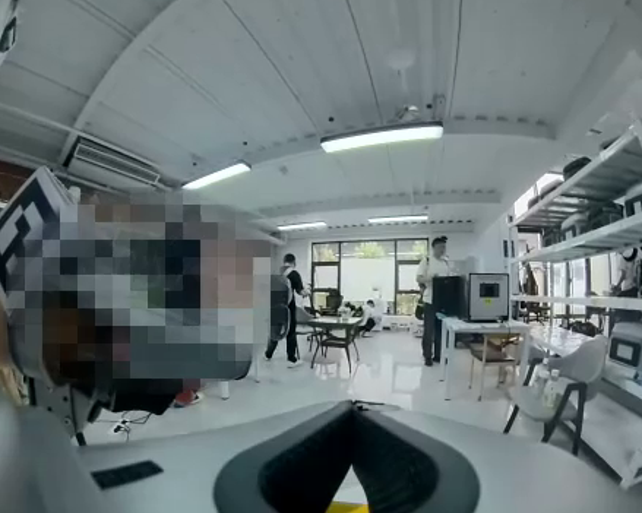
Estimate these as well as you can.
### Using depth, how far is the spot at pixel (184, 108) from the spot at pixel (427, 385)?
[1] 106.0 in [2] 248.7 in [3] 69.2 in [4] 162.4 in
4

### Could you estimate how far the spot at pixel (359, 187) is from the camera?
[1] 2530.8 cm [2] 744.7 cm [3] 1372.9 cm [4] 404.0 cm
4

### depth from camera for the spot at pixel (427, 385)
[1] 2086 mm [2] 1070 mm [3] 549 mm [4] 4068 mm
1

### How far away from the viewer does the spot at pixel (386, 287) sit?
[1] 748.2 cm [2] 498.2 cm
2

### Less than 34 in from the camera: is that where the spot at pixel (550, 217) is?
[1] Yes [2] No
2

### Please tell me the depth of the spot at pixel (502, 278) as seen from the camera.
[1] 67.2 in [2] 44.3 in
1

